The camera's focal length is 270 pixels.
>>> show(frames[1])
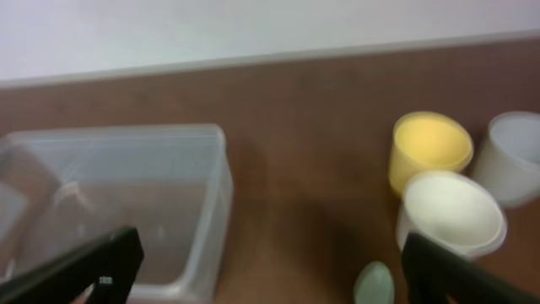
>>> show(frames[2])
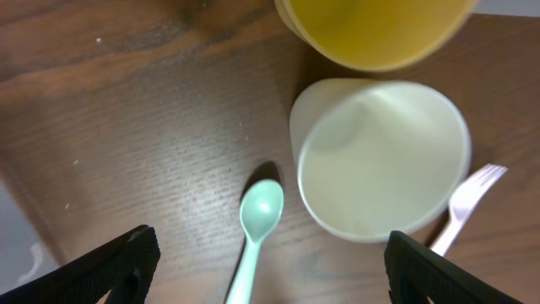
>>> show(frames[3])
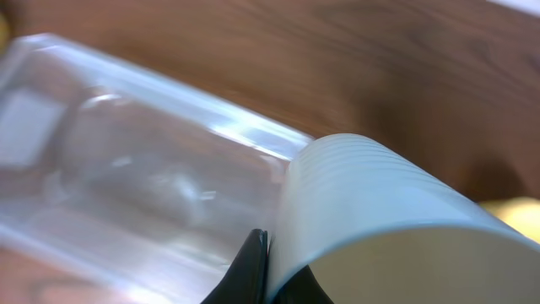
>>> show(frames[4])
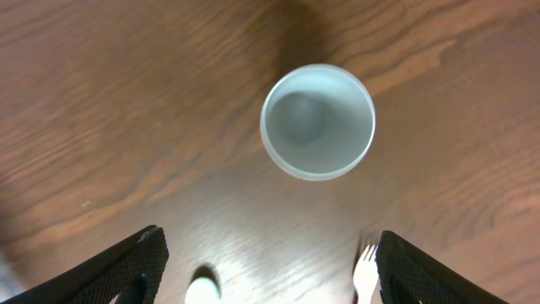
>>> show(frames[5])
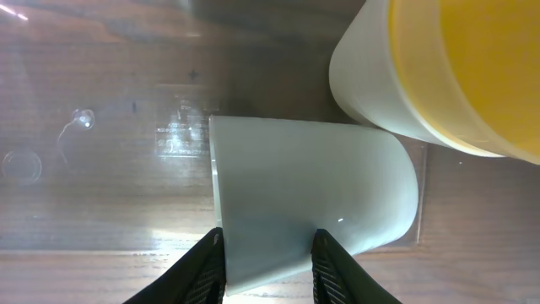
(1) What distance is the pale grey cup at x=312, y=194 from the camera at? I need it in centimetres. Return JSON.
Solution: {"answer_cm": 10.3}
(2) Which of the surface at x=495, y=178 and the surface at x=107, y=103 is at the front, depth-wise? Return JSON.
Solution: {"answer": "surface at x=107, y=103"}
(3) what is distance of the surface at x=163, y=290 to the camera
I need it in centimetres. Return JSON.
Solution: {"answer_cm": 6.1}
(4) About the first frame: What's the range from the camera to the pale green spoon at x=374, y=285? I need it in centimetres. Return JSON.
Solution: {"answer_cm": 27.6}
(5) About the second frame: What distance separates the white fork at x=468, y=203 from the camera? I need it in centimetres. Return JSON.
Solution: {"answer_cm": 22.7}
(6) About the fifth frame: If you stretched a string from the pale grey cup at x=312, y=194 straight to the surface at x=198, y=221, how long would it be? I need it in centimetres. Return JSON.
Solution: {"answer_cm": 9.0}
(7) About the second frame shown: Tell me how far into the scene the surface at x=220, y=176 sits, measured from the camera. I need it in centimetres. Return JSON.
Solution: {"answer_cm": 20.4}
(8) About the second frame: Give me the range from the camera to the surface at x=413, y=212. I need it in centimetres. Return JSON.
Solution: {"answer_cm": 13.4}
